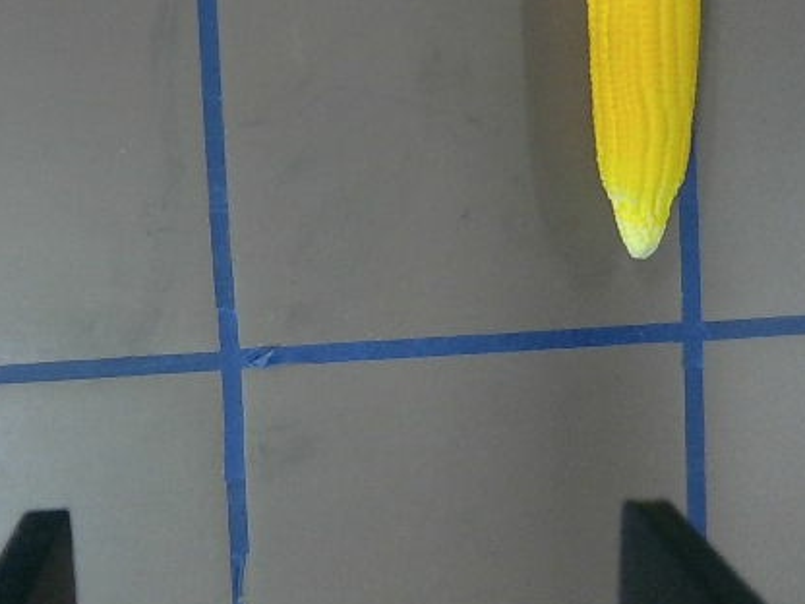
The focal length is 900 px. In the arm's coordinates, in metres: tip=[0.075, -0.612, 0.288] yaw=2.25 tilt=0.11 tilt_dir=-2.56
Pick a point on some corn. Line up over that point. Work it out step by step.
Corn: at (643, 47)
Where the gripper would land: (298, 321)
Gap right in the image ≈ 0.159 m
Gap up in the image ≈ 0.126 m
Image right, in the arm's axes = (cos(yaw), sin(yaw)) = (cos(2.25), sin(2.25)) = (-0.628, 0.778)
Image up, in the arm's axes = (-sin(yaw), cos(yaw)) = (-0.778, -0.628)
Move = gap right * image right + gap up * image up = 0.159 * (-0.628, 0.778) + 0.126 * (-0.778, -0.628) = (-0.198, 0.045) m
Target = tip + move = (0.075, -0.612) + (-0.198, 0.045) = (-0.123, -0.567) m
Length of the move = sqrt((-0.198)^2 + 0.045^2) = 0.203 m
Lined up to begin with (within 0.02 m)? 0.203 >= 0.02, so no
